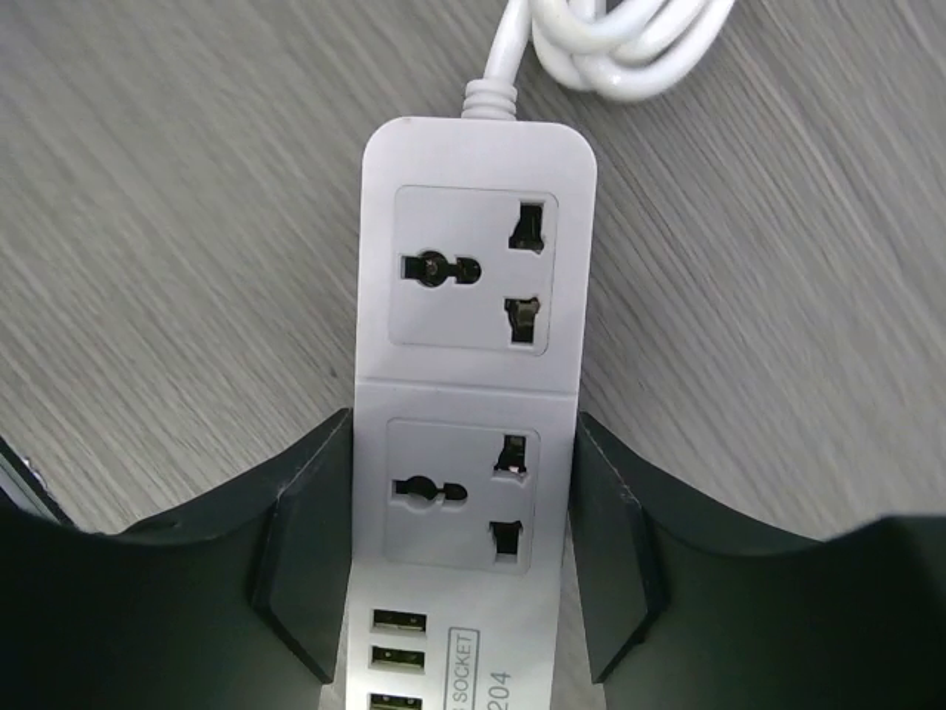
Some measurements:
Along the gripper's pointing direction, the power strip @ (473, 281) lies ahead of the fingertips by 0.7 cm.
